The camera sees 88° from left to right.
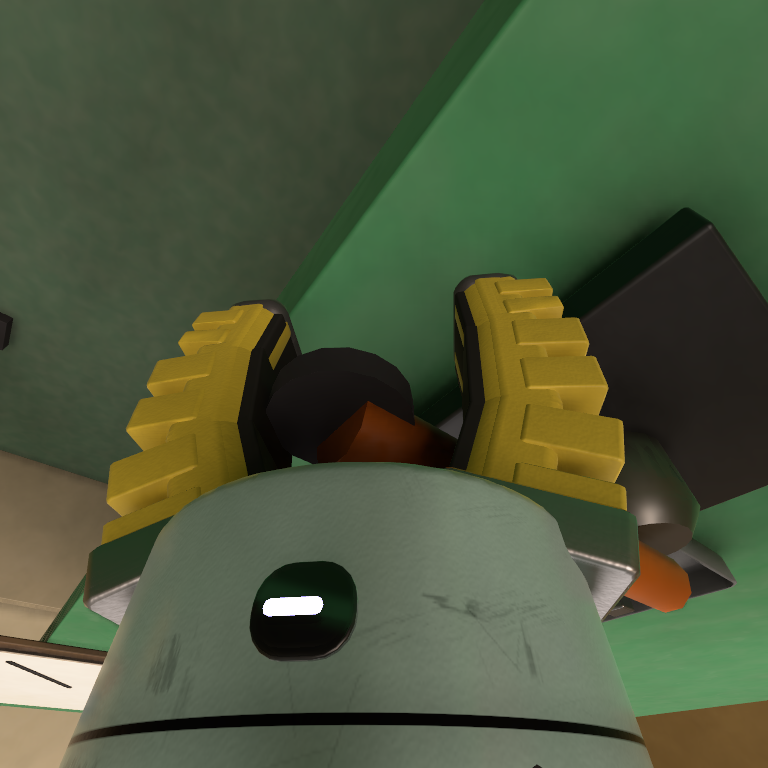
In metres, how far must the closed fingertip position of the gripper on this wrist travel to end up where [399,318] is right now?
0.059

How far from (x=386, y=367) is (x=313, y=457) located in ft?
0.109

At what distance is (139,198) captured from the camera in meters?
0.948

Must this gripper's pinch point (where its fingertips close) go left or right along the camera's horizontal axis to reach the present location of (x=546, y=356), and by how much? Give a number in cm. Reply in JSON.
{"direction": "right", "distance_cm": 3.7}

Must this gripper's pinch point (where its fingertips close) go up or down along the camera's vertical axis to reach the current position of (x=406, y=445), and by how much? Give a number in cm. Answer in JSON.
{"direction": "down", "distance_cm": 2.4}

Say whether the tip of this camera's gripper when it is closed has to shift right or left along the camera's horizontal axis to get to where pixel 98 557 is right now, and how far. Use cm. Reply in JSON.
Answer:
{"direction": "left", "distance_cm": 3.9}

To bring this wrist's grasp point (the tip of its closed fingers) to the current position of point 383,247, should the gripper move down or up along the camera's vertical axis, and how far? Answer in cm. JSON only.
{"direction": "up", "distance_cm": 4.2}

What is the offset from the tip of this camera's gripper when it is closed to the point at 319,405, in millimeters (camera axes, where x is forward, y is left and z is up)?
(-26, 12, -15)

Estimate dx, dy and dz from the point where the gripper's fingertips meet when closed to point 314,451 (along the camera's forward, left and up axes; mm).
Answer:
(-14, 15, -27)

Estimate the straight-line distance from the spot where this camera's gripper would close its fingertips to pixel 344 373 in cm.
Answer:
3.4

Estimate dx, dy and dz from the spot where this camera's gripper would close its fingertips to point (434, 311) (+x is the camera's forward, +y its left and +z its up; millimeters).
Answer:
(52, -25, 21)

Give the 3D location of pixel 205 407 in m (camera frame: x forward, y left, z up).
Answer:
(0.083, 0.038, -0.005)

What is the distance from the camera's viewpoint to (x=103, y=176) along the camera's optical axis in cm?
91.5

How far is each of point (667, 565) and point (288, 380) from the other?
6.30 inches

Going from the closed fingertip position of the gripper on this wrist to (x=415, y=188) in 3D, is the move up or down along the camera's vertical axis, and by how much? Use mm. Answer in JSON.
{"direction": "up", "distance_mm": 57}

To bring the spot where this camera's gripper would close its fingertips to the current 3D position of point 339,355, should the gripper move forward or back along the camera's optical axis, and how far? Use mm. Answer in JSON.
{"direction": "back", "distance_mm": 30}

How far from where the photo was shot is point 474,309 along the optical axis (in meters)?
0.101

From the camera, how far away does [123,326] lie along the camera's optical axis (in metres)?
1.201

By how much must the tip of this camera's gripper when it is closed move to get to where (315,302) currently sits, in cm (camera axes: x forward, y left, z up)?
(4.9, 2.6, 2.5)

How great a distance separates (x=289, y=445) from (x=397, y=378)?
3.4 cm
